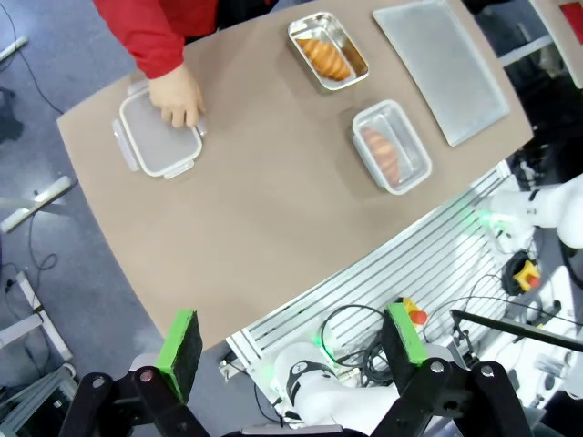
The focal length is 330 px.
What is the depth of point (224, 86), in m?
0.649
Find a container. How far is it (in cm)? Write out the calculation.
Location: (414, 150)
Edges: (367, 108), (413, 187)
Size in pixels = √((413 − 367)² + (187 − 108)²) = 91 px
True size ≈ 19.5 cm
Depth = focal length × true size / size in pixels = 330 × 19.5 / 91 = 70.7 cm
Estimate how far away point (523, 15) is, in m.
2.001
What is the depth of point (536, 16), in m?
2.053
